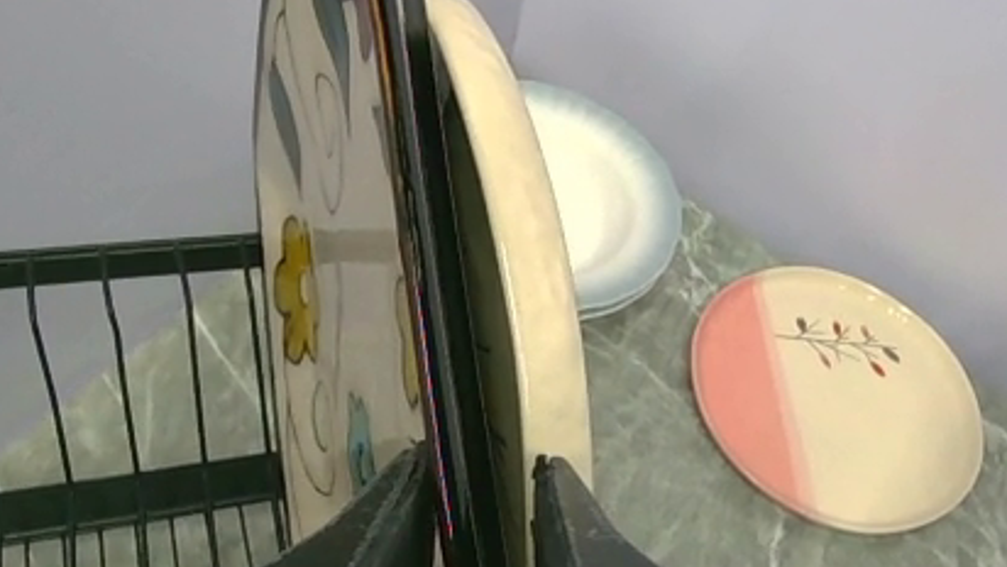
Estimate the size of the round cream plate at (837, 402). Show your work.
Real size ≈ 21.0 cm
Edge pixels: (724, 289), (947, 512)
Apparent size = √((947 − 724)² + (512 − 289)²) = 315 px
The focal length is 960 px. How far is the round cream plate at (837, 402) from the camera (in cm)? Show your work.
Distance from the camera = focal length × real size ÷ apparent size = 960 × 21.0 ÷ 315 = 64.0 cm
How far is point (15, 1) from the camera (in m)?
0.389
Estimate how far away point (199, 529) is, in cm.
52.7
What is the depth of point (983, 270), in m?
0.675
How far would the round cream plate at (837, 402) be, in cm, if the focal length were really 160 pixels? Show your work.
Distance from the camera = focal length × real size ÷ apparent size = 160 × 21.0 ÷ 315 = 10.7 cm
